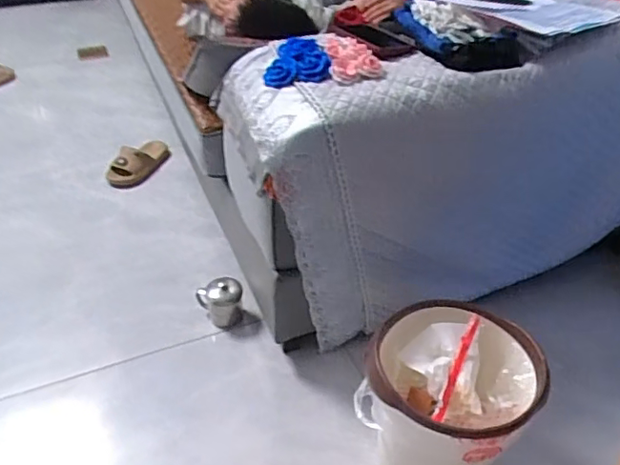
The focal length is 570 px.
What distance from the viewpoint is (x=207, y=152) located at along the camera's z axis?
118.4cm

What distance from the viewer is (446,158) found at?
1.03m

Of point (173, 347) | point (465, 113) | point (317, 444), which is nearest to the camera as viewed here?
point (465, 113)

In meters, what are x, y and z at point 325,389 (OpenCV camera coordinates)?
(0.032, 0.324, 1.176)

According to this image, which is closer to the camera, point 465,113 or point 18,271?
point 465,113

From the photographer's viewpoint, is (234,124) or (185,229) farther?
(185,229)

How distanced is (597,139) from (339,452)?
0.81m

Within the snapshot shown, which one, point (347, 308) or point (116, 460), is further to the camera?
point (347, 308)

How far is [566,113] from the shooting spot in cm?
109.4

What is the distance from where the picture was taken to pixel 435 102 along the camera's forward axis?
0.94 metres

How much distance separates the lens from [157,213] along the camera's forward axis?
5.059ft

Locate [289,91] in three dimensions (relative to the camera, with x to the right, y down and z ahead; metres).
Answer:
(-0.034, -0.231, 0.936)

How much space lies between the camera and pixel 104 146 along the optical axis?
1.82m

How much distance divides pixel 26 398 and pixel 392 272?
0.77 metres

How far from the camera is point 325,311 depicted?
1130 mm

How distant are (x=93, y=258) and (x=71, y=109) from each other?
79.6 cm

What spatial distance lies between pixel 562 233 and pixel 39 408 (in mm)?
1166

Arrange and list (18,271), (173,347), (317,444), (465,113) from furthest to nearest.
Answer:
(18,271) → (173,347) → (317,444) → (465,113)

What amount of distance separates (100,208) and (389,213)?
0.88m

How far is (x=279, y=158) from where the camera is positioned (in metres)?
0.88

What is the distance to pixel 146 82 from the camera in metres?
2.06

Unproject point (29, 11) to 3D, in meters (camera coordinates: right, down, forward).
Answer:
(-1.076, -0.846, 2.183)

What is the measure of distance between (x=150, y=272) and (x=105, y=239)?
164 mm
